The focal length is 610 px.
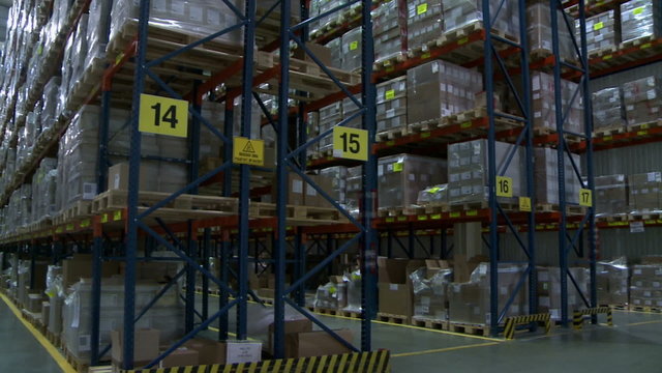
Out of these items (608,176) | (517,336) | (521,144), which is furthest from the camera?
(608,176)

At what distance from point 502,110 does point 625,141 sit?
11.7ft

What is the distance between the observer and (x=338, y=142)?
5285 mm

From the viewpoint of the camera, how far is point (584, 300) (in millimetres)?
8875

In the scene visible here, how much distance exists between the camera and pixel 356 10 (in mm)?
11547

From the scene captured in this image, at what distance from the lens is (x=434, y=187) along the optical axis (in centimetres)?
871

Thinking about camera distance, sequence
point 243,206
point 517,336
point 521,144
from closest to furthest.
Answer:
point 243,206
point 517,336
point 521,144

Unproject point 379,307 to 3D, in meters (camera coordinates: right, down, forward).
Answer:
(0.76, 1.90, 9.61)

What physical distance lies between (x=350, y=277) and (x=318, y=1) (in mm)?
5984

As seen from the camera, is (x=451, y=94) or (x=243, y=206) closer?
(x=243, y=206)

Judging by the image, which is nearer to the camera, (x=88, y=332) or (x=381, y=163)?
(x=88, y=332)

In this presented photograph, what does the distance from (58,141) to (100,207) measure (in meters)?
4.70

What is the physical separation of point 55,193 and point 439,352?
5211 mm

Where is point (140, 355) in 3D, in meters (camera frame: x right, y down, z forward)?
(-1.46, 1.30, 4.67)

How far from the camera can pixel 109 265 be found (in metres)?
7.03

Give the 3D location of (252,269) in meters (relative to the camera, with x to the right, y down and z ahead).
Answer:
(-1.90, 2.03, 14.84)

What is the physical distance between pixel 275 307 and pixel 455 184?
13.3 feet

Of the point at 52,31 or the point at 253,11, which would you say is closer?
the point at 253,11

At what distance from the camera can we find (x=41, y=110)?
10211 mm

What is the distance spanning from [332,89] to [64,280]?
12.3ft

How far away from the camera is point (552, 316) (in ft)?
27.8

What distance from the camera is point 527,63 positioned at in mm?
8625

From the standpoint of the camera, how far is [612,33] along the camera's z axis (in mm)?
11344
